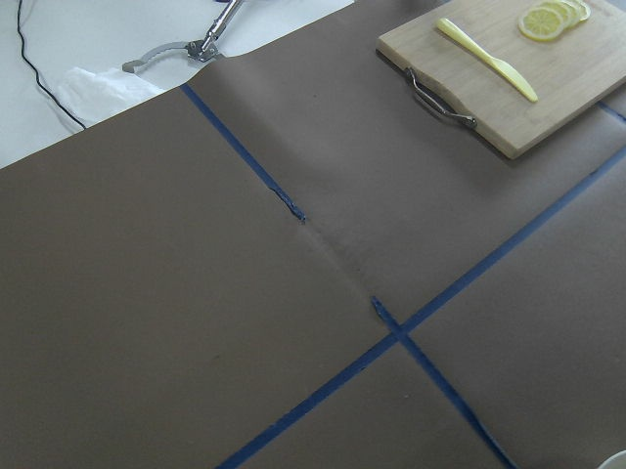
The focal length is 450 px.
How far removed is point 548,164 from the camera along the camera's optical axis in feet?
1.713

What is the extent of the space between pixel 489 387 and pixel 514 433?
1.57 inches

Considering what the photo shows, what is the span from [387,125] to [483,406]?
0.324m

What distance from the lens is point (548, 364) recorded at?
40.9 cm

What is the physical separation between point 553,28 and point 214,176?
0.480m

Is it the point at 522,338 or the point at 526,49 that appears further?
the point at 526,49

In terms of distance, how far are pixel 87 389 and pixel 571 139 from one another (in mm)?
578

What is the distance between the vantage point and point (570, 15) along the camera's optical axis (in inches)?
23.66

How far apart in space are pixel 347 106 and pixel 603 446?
430mm

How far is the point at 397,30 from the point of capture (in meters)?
0.604

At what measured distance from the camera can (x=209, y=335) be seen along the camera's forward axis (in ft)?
1.340

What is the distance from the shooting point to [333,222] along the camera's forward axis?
18.63 inches

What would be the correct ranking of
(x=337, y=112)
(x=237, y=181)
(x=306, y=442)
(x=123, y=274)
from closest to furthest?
(x=306, y=442), (x=123, y=274), (x=237, y=181), (x=337, y=112)

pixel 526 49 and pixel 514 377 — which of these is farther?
pixel 526 49

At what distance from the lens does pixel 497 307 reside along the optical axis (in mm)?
435

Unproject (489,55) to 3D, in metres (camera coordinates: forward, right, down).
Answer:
(0.578, 0.224, -0.232)

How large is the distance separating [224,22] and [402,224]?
1.825 feet

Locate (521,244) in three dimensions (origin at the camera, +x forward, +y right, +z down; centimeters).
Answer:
(47.1, 21.6, 0.8)

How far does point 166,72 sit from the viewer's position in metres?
0.756

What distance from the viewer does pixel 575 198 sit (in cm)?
50.1

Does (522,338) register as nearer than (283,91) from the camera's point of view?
Yes

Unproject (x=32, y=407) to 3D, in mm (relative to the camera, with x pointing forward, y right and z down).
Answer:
(372, -231, 141)

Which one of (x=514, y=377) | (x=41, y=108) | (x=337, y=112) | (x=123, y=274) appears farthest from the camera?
(x=41, y=108)
